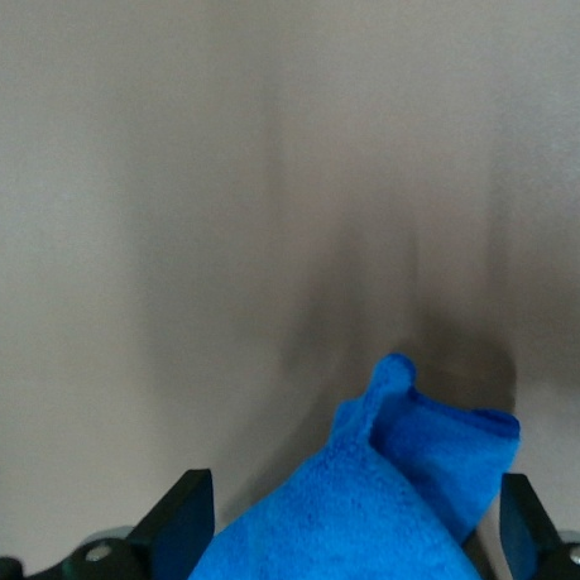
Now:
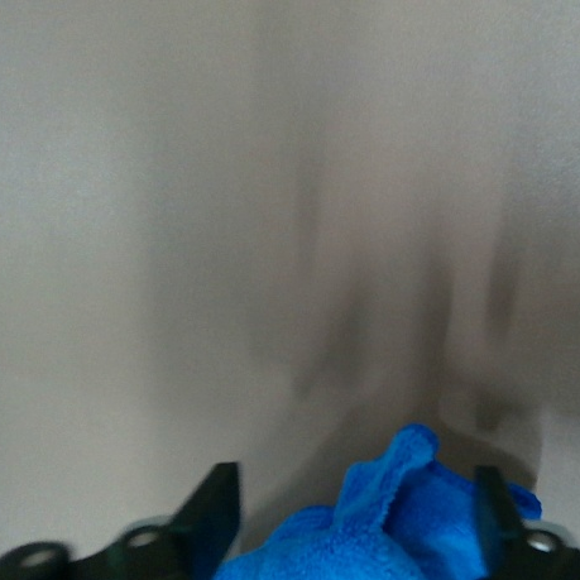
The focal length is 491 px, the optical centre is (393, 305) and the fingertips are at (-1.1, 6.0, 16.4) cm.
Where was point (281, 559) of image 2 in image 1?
[284, 490]
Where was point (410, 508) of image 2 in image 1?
[397, 433]
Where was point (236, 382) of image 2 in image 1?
[229, 359]
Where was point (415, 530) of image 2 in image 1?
[403, 451]
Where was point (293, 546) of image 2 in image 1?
[293, 476]
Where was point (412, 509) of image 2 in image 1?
[399, 434]
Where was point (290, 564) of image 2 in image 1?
[291, 491]
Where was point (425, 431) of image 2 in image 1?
[402, 358]
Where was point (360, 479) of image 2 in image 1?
[349, 411]
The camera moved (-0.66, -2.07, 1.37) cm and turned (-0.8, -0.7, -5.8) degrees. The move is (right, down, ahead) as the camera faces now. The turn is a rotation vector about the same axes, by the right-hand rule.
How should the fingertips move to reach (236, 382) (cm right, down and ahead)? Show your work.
Same point in image 1: (229, 359)
Lens distortion: small
Without the rotation = (229, 359) rotated by (0.8, 0.7, 5.8) degrees = (232, 335)
Disparity in y = 335 - 382 = -47 px
Pixels from centre = 335 - 305 = 30 px
Depth = (focal length * move down - pixels from centre * move ahead) / disparity = (491 * (-2.07) - 30 * 1.37) / (-47) = (-1016.37 - 41.1) / (-47) = -1057.47 / (-47) = 22.5 cm
Right of the camera = (x - centre x) * depth / focal length = (236 - 393) * 22.5 / 491 = -7.2 cm
Down from the camera = (y - centre y) * depth / focal length = (382 - 305) * 22.5 / 491 = 3.5 cm
From the fingertips = (right, down, depth) - fingertips = (-7.2, 3.5, 22.5) - (-1.1, 6.0, 16.4) = (-6.1, -2.5, 6.1) cm
Would the fingertips close on that exact spot? no
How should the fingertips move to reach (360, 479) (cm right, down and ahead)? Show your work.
Same point in image 1: (349, 411)
Lens distortion: small
Without the rotation = (349, 411) rotated by (0.8, 0.7, 5.8) degrees = (345, 399)
Disparity in y = 399 - 479 = -80 px
Pixels from centre = 399 - 305 = 94 px
Depth = (focal length * move down - pixels from centre * move ahead) / disparity = (491 * (-2.07) - 94 * 1.37) / (-80) = (-1016.37 - 128.78) / (-80) = -1145.15 / (-80) = 14.3 cm
Right of the camera = (x - centre x) * depth / focal length = (360 - 393) * 14.3 / 491 = -1.0 cm
Down from the camera = (y - centre y) * depth / focal length = (479 - 305) * 14.3 / 491 = 5.1 cm
From the fingertips = (right, down, depth) - fingertips = (-1.0, 5.1, 14.3) - (-1.1, 6.0, 16.4) = (0.1, -0.9, -2.1) cm
Would the fingertips close on that exact spot? maybe
